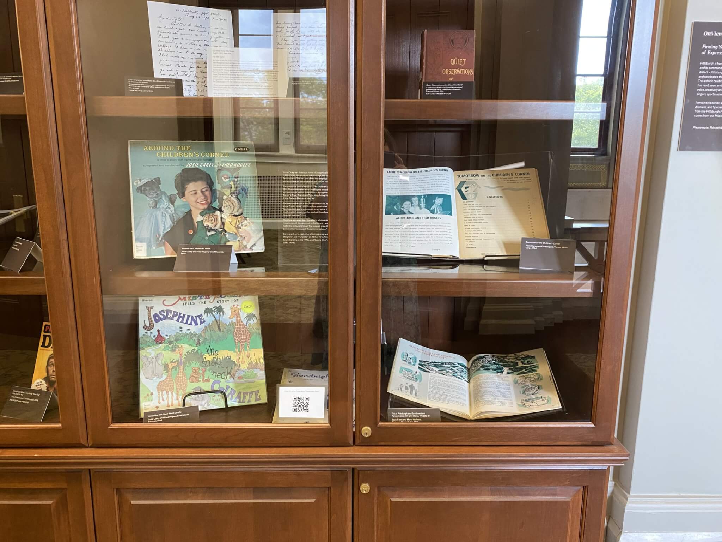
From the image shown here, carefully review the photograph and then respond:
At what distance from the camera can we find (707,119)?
1.18 meters

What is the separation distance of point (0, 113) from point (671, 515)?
2.01m

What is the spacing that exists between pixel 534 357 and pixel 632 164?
491 mm

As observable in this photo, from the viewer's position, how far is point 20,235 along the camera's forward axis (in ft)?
3.33

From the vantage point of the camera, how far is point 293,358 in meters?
1.06

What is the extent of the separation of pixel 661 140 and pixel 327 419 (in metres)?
1.13

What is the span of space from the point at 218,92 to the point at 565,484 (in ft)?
3.69

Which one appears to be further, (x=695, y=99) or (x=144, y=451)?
(x=695, y=99)

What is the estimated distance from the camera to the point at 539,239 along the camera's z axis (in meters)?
1.06

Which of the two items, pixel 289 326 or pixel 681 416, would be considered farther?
pixel 681 416

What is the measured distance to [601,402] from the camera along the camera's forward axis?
988mm

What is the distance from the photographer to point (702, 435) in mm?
1352

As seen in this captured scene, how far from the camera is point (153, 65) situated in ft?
3.20

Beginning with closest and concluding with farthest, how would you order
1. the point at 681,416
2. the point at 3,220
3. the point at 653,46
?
the point at 653,46 → the point at 3,220 → the point at 681,416

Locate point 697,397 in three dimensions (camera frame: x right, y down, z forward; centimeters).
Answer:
(97, 36, 133)

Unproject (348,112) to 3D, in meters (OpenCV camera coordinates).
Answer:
(-0.02, -0.30, 0.89)

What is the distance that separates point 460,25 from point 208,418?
105cm

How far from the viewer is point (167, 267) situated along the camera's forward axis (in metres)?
1.02

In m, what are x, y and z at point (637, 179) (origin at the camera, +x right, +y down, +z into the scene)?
(0.55, -0.18, 0.91)

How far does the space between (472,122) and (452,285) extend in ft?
1.16

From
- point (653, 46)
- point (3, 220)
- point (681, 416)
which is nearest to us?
point (653, 46)

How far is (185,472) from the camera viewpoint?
991mm

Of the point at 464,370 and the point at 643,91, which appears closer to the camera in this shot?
the point at 643,91
